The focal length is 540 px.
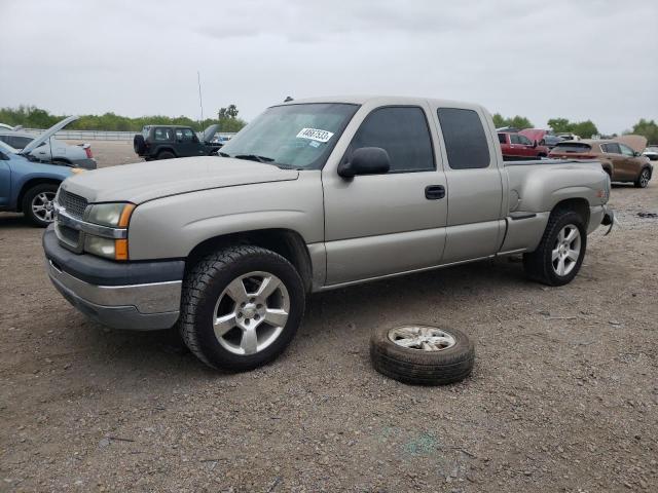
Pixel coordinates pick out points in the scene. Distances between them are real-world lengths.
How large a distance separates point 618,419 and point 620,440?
0.23 metres

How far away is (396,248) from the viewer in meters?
4.01

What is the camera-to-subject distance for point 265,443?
106 inches

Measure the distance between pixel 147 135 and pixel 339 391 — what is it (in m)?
20.0

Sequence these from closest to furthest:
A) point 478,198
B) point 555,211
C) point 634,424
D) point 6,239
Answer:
point 634,424 < point 478,198 < point 555,211 < point 6,239

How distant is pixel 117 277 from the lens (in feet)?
9.59

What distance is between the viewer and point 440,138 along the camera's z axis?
4363 millimetres

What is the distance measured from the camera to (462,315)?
4617 mm

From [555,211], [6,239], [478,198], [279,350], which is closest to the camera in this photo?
[279,350]

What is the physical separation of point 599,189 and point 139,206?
4.81 meters

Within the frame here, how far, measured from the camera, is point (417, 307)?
4.79 metres

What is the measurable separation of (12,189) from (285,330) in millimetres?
6471

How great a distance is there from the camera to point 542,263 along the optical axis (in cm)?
532

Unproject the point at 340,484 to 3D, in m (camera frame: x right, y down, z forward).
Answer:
(0.05, 1.06, 2.39)

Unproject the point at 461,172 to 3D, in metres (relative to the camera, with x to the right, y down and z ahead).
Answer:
(1.08, -0.61, 4.42)

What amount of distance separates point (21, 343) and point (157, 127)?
18.6 m

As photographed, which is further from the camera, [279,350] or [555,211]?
[555,211]

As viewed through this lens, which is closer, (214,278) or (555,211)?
(214,278)

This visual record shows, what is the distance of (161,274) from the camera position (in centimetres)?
300

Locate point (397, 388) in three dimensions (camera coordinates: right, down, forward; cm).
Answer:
(41, 86, 326)

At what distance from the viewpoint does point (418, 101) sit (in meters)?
4.36

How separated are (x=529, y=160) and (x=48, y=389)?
15.3 ft

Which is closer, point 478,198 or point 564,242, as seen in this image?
point 478,198
